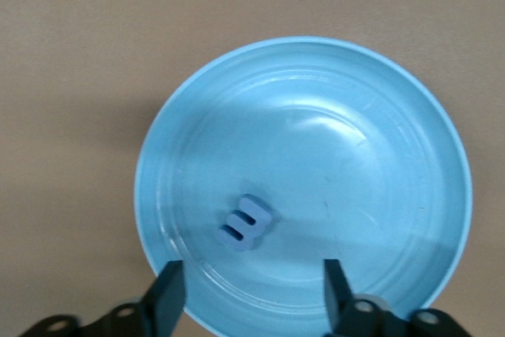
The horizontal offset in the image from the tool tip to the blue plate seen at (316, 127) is 36 mm to the right.
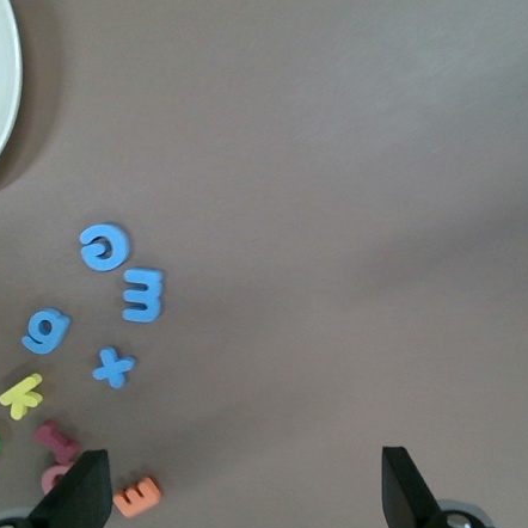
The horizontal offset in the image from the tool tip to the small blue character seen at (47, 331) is 151 mm to the left.
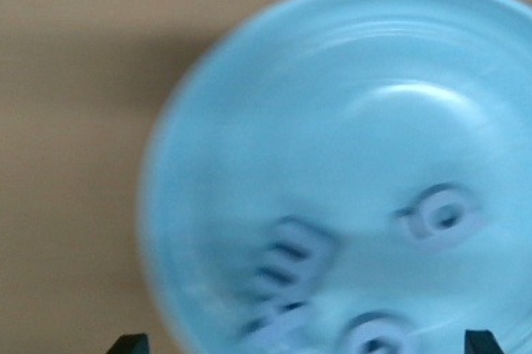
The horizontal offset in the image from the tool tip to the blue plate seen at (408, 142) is 38 mm to the right.
